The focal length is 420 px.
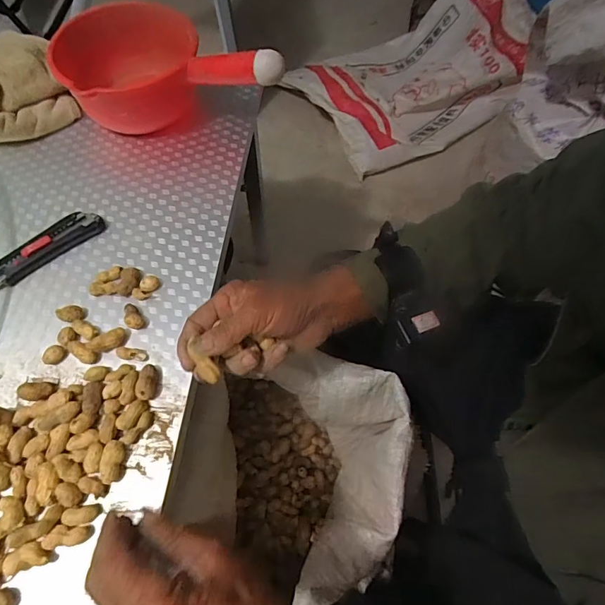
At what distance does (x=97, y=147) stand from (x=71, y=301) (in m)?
0.221

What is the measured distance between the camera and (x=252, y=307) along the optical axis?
337mm

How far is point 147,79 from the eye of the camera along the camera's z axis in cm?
57.4

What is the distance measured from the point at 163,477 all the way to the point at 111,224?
280mm

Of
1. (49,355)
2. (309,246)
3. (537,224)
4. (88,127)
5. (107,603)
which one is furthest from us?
(309,246)

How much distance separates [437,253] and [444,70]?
124.2 cm

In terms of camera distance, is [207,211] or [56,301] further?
[207,211]

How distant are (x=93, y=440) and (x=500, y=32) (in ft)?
5.315

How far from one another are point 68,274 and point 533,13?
1.716 m

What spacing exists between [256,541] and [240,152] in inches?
20.37

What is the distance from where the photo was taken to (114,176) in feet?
1.624

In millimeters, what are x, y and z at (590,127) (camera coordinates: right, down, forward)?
(497, -305, 730)

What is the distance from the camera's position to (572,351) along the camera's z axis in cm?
28.6

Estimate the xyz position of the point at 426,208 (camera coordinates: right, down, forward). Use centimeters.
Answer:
(34.4, -26.5, 117.4)

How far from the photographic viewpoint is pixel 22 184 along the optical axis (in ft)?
1.609

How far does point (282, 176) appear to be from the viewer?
1.152 metres

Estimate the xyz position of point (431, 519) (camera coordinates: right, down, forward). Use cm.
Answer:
(16.5, 27.8, 56.7)

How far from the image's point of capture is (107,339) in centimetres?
39.4

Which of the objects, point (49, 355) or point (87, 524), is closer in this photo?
point (87, 524)

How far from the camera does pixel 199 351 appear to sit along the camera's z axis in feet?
1.124

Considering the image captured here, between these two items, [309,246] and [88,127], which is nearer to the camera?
[88,127]

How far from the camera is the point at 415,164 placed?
1.199m

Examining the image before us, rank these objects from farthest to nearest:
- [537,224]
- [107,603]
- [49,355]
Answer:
[49,355], [537,224], [107,603]
